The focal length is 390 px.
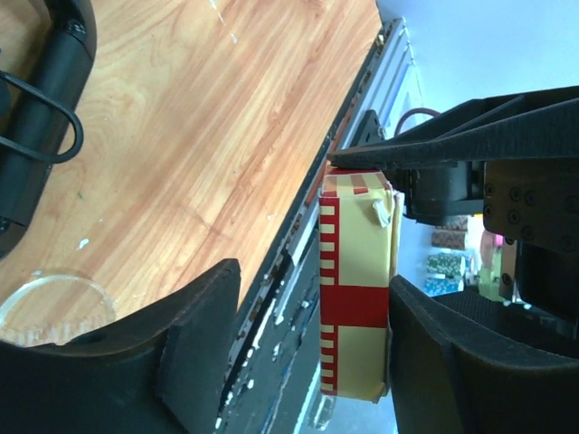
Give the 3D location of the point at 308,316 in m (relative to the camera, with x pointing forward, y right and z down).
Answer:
(0.409, 0.020, 0.105)

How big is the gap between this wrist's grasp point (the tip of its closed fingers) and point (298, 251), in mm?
243

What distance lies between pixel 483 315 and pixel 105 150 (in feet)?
0.690

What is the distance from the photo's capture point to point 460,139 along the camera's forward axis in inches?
4.88

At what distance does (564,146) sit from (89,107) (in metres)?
0.219

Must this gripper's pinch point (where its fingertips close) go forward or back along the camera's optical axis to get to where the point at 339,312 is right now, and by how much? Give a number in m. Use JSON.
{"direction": "back", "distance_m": 0.037}

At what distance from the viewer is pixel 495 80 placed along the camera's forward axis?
0.628m

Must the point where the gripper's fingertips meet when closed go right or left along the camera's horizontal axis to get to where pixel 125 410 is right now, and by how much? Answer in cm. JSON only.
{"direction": "left", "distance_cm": 3.2}

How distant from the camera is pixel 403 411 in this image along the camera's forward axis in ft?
0.321

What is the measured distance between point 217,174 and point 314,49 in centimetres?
19.1

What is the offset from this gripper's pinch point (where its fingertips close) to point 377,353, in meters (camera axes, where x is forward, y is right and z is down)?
(-0.037, 0.019, 0.020)

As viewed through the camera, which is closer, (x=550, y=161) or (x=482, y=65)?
(x=550, y=161)

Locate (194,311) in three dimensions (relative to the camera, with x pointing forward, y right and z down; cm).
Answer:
(9.2, -2.2, 2.2)

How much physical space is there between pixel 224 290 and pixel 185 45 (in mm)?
207

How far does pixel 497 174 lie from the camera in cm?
16.9

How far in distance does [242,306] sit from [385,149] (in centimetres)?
22.7

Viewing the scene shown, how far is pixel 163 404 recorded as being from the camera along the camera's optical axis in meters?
0.073

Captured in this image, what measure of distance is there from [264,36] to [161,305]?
0.296 m

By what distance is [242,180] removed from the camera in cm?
31.9

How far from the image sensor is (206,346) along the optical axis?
0.102 m

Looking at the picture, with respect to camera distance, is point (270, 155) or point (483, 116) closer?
point (483, 116)

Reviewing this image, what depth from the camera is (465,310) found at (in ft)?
0.525

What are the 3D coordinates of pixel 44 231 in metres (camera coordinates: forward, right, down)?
(0.200, -0.122, 0.008)

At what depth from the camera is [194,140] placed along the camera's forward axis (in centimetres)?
27.7

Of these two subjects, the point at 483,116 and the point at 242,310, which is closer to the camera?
the point at 483,116

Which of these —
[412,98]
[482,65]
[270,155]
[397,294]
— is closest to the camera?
[397,294]

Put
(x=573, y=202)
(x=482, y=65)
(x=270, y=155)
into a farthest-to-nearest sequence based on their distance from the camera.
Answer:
(x=482, y=65) → (x=270, y=155) → (x=573, y=202)
